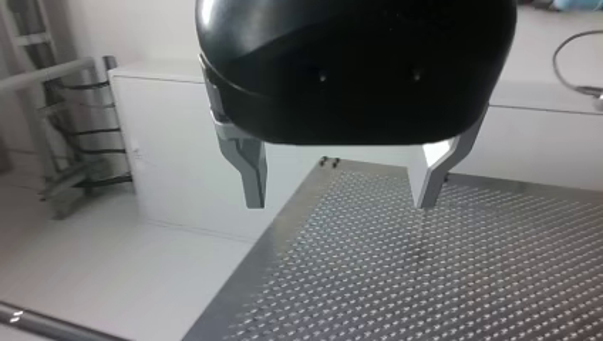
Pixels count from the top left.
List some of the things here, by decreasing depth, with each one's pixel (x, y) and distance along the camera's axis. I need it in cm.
1. metal pipe: [68, 178]; 217.3 cm
2. white cabinet: [182, 178]; 184.4 cm
3. metal pipe: [26, 80]; 179.6 cm
4. white cabinet: [543, 147]; 127.8 cm

